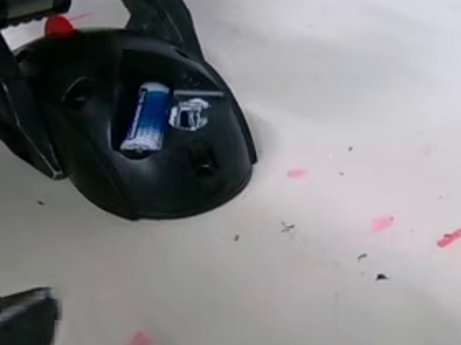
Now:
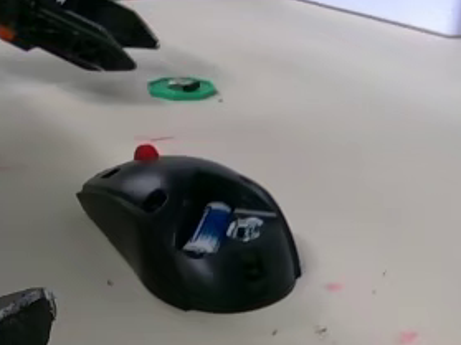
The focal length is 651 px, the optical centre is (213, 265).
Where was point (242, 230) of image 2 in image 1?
[185, 115]
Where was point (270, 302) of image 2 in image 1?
[227, 199]
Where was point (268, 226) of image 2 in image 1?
[215, 108]
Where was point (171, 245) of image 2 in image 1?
[106, 145]
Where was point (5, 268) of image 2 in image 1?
out of view
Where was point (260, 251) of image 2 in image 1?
[210, 141]
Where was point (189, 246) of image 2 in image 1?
[128, 145]
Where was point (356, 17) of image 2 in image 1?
out of view
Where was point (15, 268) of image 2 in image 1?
out of view
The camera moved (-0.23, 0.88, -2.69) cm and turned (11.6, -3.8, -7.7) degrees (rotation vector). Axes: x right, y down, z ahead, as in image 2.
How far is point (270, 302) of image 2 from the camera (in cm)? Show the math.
Match in image 1: (227, 199)
Lens distortion: small
Corrected for the turn = (227, 199) rotated by (-11.6, 3.8, 7.7) degrees = (270, 336)
Disparity in y = 336 − 302 = 34 px
Pixels from centre = 336 − 265 = 71 px
Depth = (focal length × move down − pixels from centre × move ahead) ÷ disparity = (651 × 0.88 − 71 × (-2.69)) ÷ 34 = (572.88 − (-190.99)) ÷ 34 = 763.87 ÷ 34 = 22.5 cm
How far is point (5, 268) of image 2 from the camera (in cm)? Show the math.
Match in image 1: out of view, so can't triangulate
Estimated depth ≈ 23.4 cm
